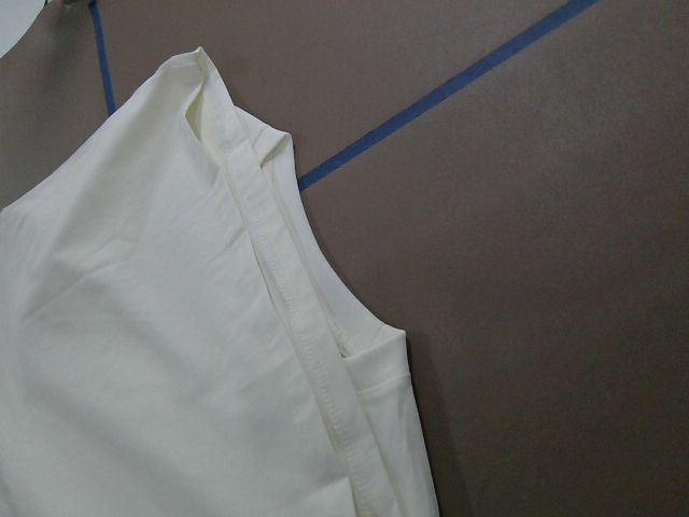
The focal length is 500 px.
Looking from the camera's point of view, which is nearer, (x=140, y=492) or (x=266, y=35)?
(x=140, y=492)

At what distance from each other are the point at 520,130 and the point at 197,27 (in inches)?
12.08

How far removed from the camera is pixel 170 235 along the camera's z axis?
1.242 ft

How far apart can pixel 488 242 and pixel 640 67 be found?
0.116 meters

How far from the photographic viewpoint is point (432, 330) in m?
0.265

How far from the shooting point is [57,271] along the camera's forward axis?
0.415 m

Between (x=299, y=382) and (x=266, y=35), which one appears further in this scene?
(x=266, y=35)

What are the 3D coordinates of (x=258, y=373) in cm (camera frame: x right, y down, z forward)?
(-5.3, 7.1, 30.3)

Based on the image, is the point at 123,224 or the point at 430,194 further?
the point at 123,224

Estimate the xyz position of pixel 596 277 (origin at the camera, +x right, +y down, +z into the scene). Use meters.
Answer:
(0.119, 0.010, 0.235)

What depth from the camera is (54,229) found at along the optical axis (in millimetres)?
427

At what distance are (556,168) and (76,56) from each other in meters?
0.494

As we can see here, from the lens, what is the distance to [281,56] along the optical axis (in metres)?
0.376

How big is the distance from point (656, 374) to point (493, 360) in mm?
69

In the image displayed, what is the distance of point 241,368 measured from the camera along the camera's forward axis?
0.311 m

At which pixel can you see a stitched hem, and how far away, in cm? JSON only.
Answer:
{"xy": [301, 322], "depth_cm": 29.7}

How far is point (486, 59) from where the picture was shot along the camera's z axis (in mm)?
294

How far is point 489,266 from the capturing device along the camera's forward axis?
26.0 cm
